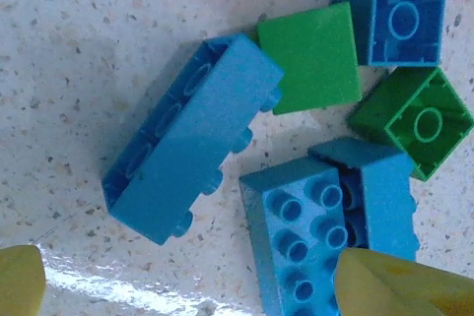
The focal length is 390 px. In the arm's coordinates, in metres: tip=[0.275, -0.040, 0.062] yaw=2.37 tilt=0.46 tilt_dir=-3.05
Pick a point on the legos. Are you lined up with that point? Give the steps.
Legos: pixel (316, 58)
Where the gripper would land: (168, 235)
Offset right in the image ≈ 0.050 m
Offset up in the image ≈ 0.052 m
Image right, in the arm's axes = (cos(yaw), sin(yaw)) = (cos(2.37), sin(2.37)) = (-0.717, 0.697)
Image up, in the arm's axes = (-sin(yaw), cos(yaw)) = (-0.697, -0.717)
Move = offset right × image right + offset up × image up = 0.050 × (-0.717, 0.697) + 0.052 × (-0.697, -0.717) = (-0.072, -0.002) m
Goal = tip + move = (0.275, -0.040) + (-0.072, -0.002) = (0.203, -0.042) m
Distance to move = √((-0.072)² + (-0.002)²) = 0.072 m
Lined up (within 0.02 m)? 0.072 ≥ 0.02, so no
